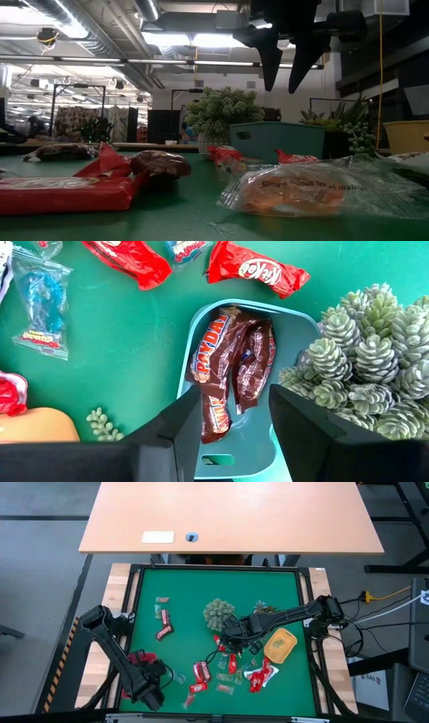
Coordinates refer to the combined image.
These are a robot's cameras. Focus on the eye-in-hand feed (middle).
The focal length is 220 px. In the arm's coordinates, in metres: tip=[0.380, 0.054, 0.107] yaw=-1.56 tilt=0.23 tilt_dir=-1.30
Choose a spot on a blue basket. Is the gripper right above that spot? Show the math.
Blue basket: pixel (282, 328)
Going straight down, the gripper lands at: (204, 353)
Gap right in the image ~ 0.075 m
Gap up in the image ~ 0.019 m
Image right, in the arm's axes = (cos(yaw), sin(yaw)) = (cos(-1.56), sin(-1.56)) = (0.011, -1.000)
Image up, in the arm's axes = (-sin(yaw), cos(yaw)) = (1.000, 0.011)
Move = gap right * image right + gap up * image up = 0.075 * (0.011, -1.000) + 0.019 * (1.000, 0.011) = (0.020, -0.075) m
Goal = tip + move = (0.380, 0.054) + (0.020, -0.075) = (0.400, -0.021) m
Distance to move = sqrt(0.020**2 + (-0.075)**2) = 0.078 m
Lined up (within 0.02 m)? 0.078 >= 0.02, so no
